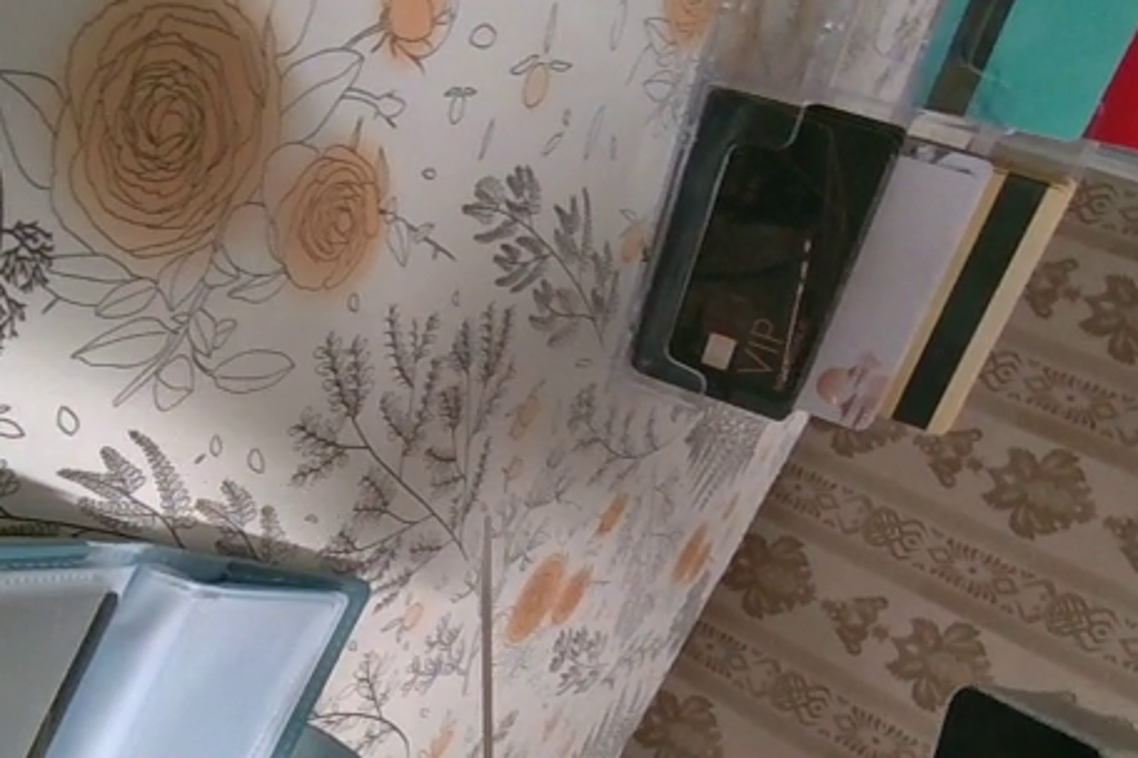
Want the dark card @ x=759, y=275 farther from the image centre? Push it from which side, left or right?
Options: left | right
Answer:
left
Suppose the image is mirrored across its vertical midline. Is the whitish card @ x=889, y=300 then left or right of centre?
Options: left | right
Answer:
left
